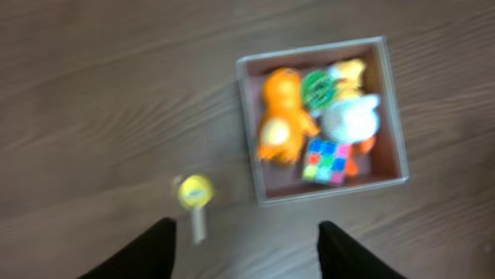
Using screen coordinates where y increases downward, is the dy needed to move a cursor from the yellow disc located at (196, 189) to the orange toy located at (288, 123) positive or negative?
negative
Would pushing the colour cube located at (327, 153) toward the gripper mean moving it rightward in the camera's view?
no
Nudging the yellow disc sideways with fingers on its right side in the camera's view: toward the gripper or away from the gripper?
away from the gripper
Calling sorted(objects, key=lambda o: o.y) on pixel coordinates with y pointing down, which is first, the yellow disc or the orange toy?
the orange toy
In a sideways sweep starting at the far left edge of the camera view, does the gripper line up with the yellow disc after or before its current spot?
before
